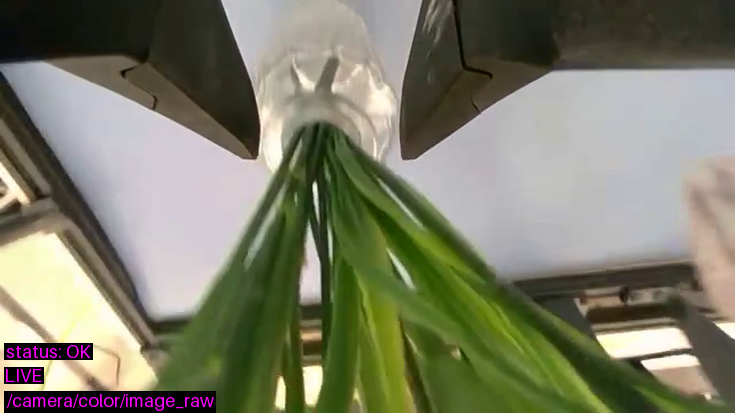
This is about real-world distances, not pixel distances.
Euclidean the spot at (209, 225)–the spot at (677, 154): 14 inches.
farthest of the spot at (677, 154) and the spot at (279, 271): The spot at (677, 154).
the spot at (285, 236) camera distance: 4 inches.
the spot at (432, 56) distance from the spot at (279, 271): 2 inches.
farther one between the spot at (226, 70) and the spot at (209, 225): The spot at (209, 225).
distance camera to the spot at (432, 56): 3 inches.
